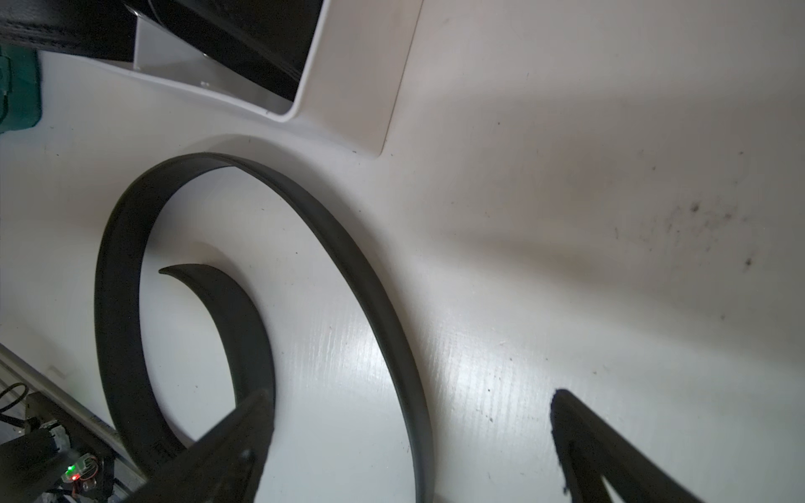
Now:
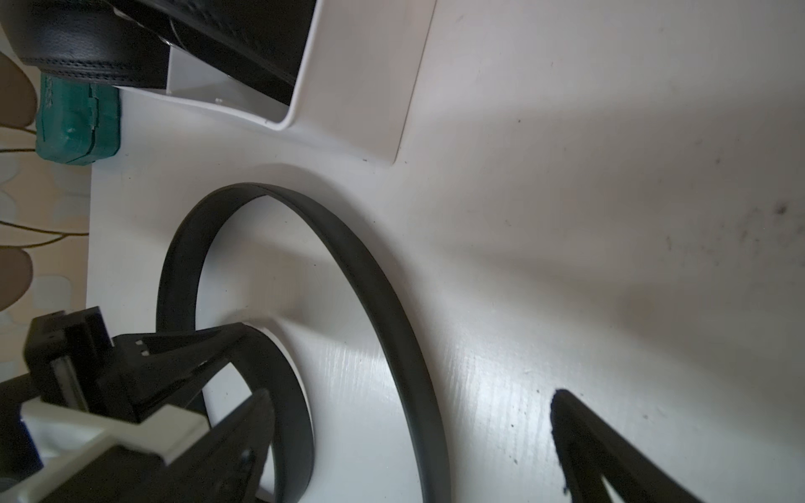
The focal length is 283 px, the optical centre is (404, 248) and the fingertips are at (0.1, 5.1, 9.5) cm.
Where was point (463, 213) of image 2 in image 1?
[446, 204]
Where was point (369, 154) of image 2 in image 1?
[359, 147]
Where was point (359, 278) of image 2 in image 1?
[348, 264]
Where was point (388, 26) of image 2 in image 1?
[383, 25]
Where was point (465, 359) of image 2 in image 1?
[448, 336]
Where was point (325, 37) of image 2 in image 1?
[330, 36]
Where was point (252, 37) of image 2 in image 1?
[251, 21]
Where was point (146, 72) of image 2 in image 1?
[102, 41]
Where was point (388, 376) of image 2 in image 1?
[372, 355]
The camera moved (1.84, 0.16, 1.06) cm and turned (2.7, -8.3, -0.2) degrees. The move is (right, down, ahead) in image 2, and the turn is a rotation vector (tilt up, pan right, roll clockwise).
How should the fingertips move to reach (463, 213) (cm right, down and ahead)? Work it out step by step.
In image 1: (446, 204)
Lens distortion: small
Corrected for the turn = (446, 204) rotated by (-2.7, 8.3, 0.2) degrees = (489, 217)
Parallax in x = 489 − 463 = 26 px
Pixels from centre = 489 − 404 = 85 px
Depth = (focal length × move right − pixels from centre × move ahead) / parallax = (283 × 1.84 − 85 × 1.06) / 26 = (520.72 − 90.1) / 26 = 430.62 / 26 = 16.6 cm
Right of the camera ≈ 3.4 cm
Down from the camera ≈ -1.9 cm
From the fingertips = (right, down, depth) − fingertips = (3.4, -1.9, 16.6) − (0.1, 5.1, 9.5) = (3.3, -7.0, 7.1) cm
Between the fingers? no
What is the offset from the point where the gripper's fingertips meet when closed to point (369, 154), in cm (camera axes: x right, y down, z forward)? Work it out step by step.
In image 1: (359, 147)
Lens distortion: small
Corrected for the turn = (359, 147) rotated by (-2.7, 8.3, 0.2) degrees = (401, 163)
Parallax in x = 401 − 369 = 32 px
Pixels from centre = 401 − 404 = -3 px
Depth = (focal length × move right − pixels from centre × move ahead) / parallax = (283 × 1.84 − (-3) × 1.06) / 32 = (520.72 − (-3.18)) / 32 = 523.9 / 32 = 16.4 cm
Right of the camera ≈ -2.1 cm
Down from the camera ≈ -5.1 cm
From the fingertips = (right, down, depth) − fingertips = (-2.1, -5.1, 16.4) − (0.1, 5.1, 9.5) = (-2.2, -10.2, 6.9) cm
Between the fingers? no
